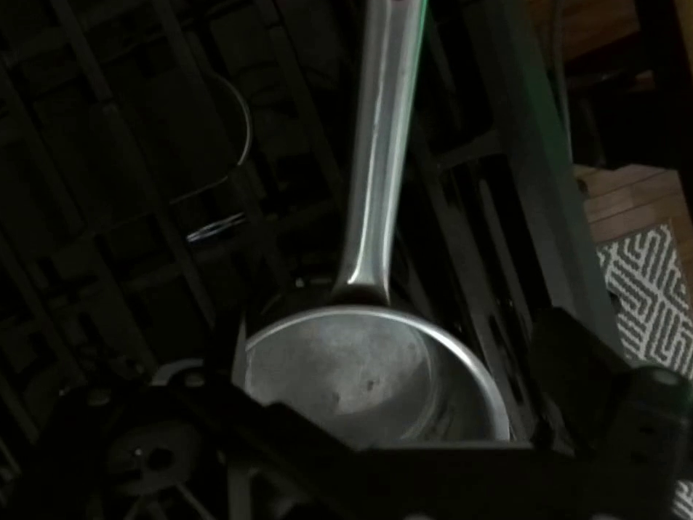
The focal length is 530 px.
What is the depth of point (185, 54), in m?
0.286
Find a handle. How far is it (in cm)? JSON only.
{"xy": [393, 26], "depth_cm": 20.8}
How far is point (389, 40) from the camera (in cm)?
21.0
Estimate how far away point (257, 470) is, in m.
0.091
